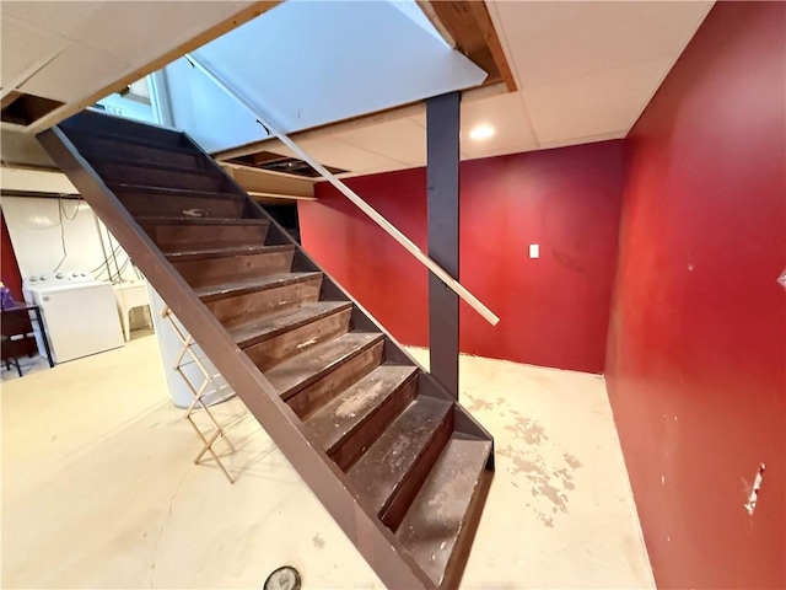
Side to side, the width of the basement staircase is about 0.7 meters.
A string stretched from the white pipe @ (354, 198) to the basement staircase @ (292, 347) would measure 0.9 meters.
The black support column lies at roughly 2.0 meters from the camera.
